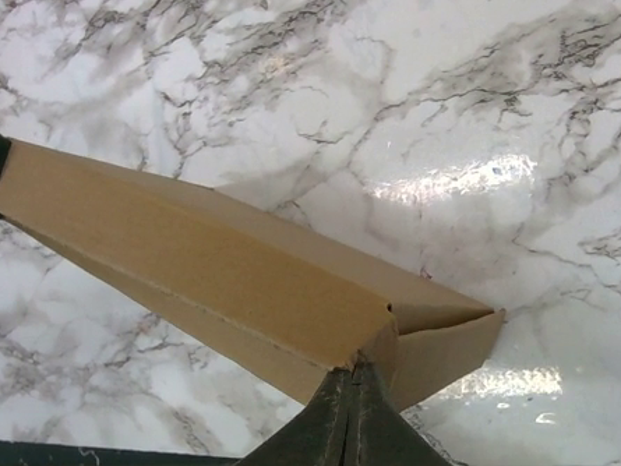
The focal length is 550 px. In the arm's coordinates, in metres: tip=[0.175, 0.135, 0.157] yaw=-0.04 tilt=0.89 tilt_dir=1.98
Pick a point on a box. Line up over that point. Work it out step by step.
Box: at (295, 304)
Where the gripper would land: (414, 352)
Error right in the image ≈ -0.028 m
Error up in the image ≈ 0.018 m
Image right, in the arm's axes = (cos(yaw), sin(yaw)) = (cos(-0.04), sin(-0.04)) = (0.999, -0.040)
Image up, in the arm's axes = (-sin(yaw), cos(yaw)) = (0.040, 0.999)
Move = error right * image right + error up * image up = -0.028 * (0.999, -0.040) + 0.018 * (0.040, 0.999) = (-0.027, 0.019) m
Goal = tip + move = (0.175, 0.135) + (-0.027, 0.019) = (0.148, 0.154) m
Length of the move = sqrt((-0.027)^2 + 0.019^2) = 0.033 m
Already lined up (within 0.02 m)? 0.033 >= 0.02, so no
